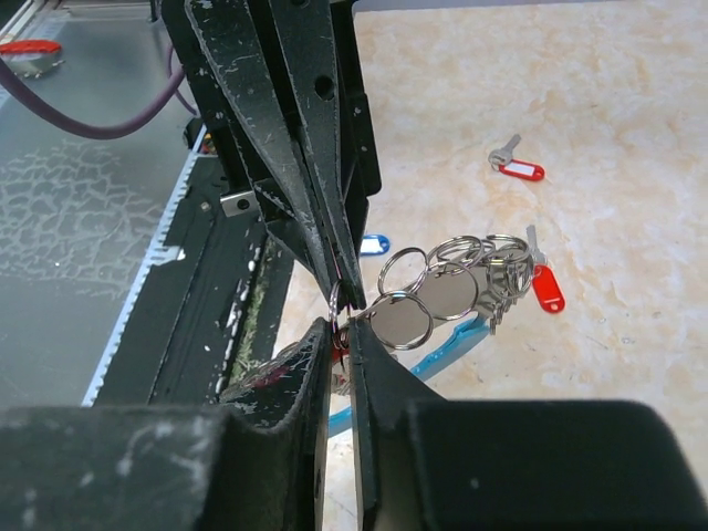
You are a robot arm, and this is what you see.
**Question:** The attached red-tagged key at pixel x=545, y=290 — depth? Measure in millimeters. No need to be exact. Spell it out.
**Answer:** Three hundred ninety-five millimetres

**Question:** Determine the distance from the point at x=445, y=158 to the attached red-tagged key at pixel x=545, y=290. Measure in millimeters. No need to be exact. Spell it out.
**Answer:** One hundred eighty-eight millimetres

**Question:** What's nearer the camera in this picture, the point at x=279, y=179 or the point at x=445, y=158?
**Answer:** The point at x=279, y=179

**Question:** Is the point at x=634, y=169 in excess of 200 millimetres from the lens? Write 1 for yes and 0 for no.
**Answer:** 1

